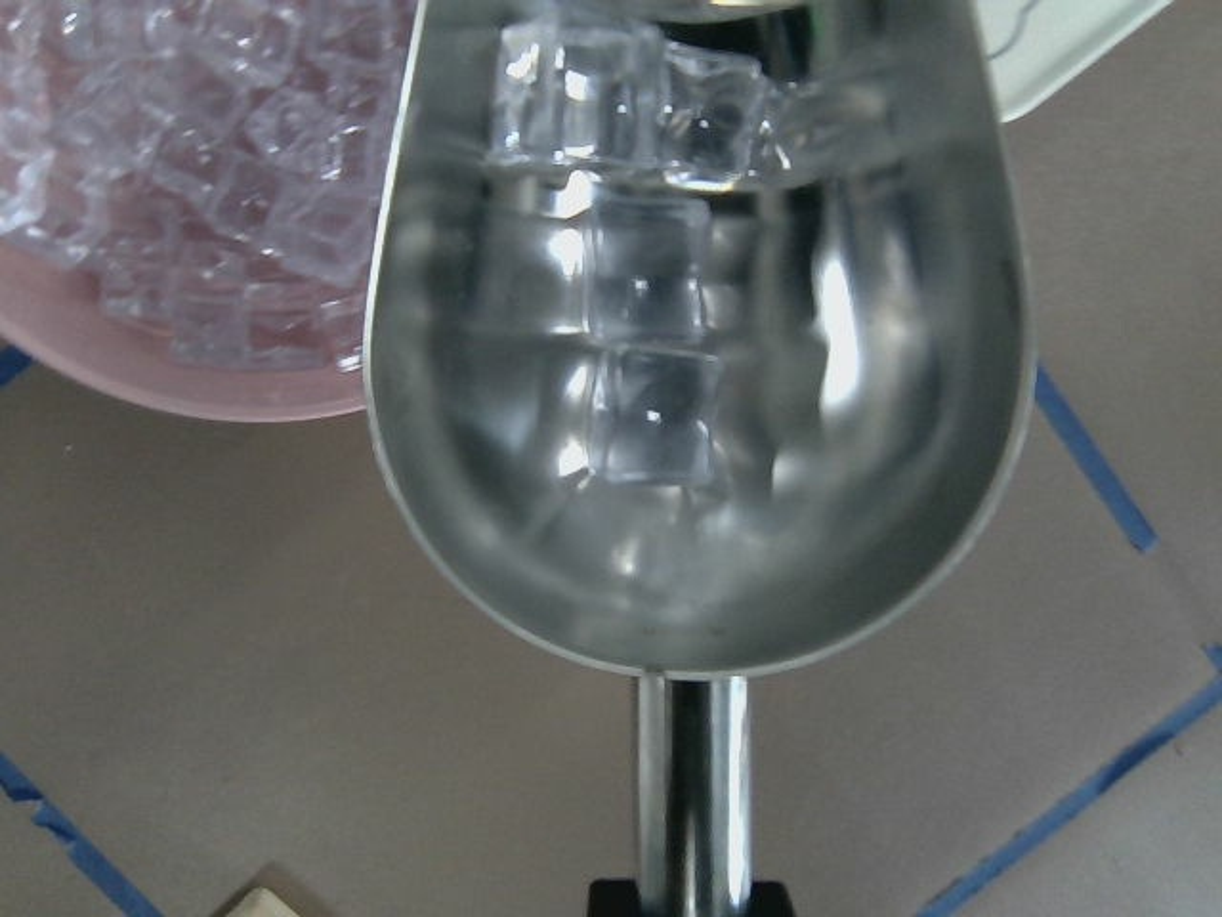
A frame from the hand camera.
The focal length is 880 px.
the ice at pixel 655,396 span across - 19mm
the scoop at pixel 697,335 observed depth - 139mm
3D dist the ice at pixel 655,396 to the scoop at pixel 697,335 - 12mm
